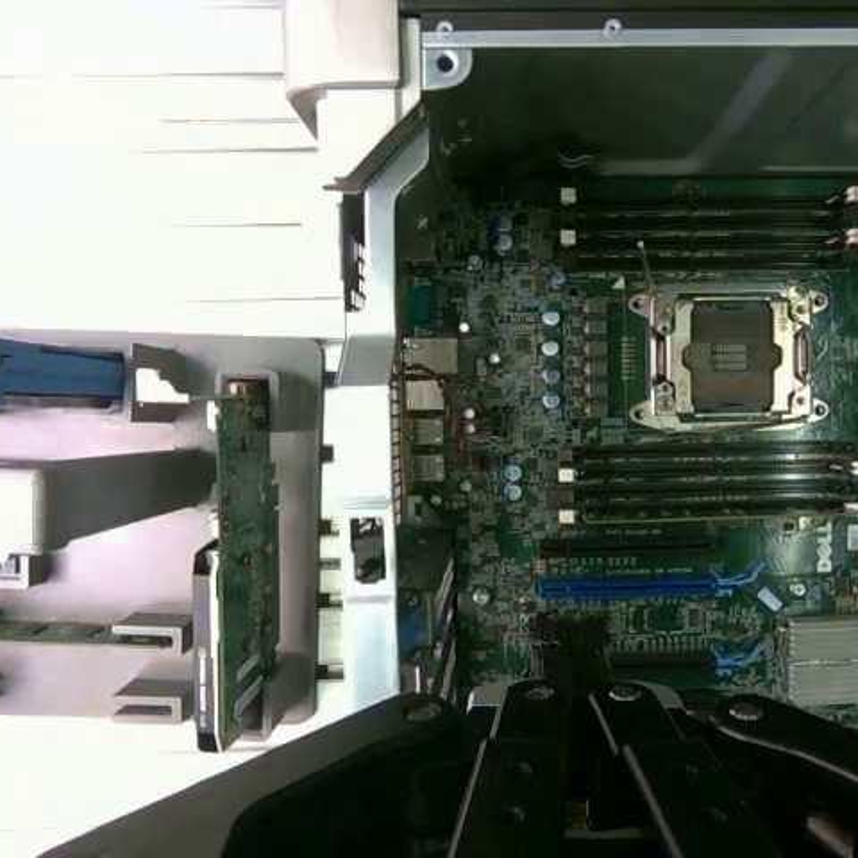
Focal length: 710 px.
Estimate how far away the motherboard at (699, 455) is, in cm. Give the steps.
True span ≈ 26.6 cm
Opposite edges: (699, 181), (699, 698)
Span in the image = 698 - 181 = 517 px
Depth = focal length · true span / span in the image = 710 · 26.6 / 517 = 36.5 cm
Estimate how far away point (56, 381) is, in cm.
28.6
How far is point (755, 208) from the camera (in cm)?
35.3
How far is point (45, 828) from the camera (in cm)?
38.6
